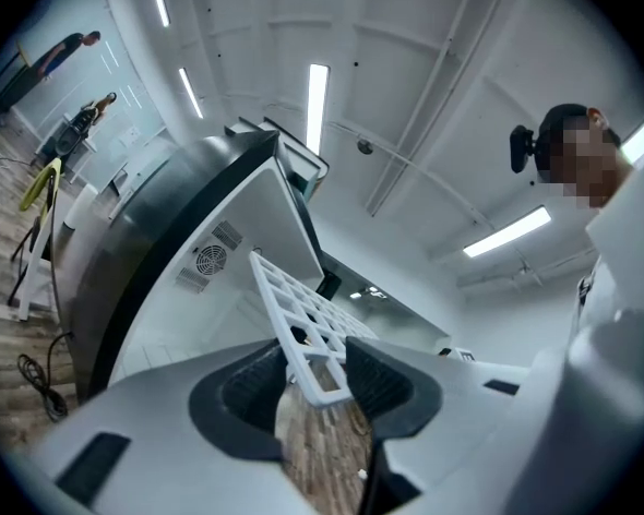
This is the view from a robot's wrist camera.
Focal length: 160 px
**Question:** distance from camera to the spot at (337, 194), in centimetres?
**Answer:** 332cm

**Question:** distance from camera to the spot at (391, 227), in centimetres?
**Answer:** 320cm

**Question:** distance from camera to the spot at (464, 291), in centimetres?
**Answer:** 291cm

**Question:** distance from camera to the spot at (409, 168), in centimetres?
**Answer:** 199cm

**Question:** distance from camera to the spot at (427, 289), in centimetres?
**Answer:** 297cm

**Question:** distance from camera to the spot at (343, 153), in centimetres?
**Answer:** 256cm

